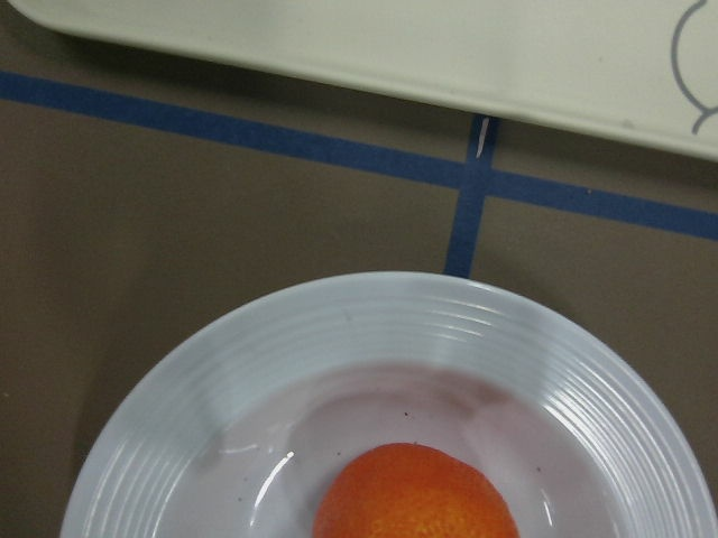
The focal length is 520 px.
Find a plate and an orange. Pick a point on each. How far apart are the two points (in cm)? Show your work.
Plate: pixel (370, 313), depth: about 16.4 cm
Orange: pixel (416, 493), depth: about 15.5 cm
Difference across the image: about 5.5 cm
Depth difference = 16.4 - 15.5 = 0.9 cm
Total distance = sqrt(difference across the image^2 + depth difference^2) = sqrt(5.5^2 + 0.9^2) = 5.6 cm
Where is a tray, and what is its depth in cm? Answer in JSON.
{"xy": [450, 44], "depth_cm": 19.3}
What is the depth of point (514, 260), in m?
0.20
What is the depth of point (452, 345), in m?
0.17
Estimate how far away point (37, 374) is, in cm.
19.6
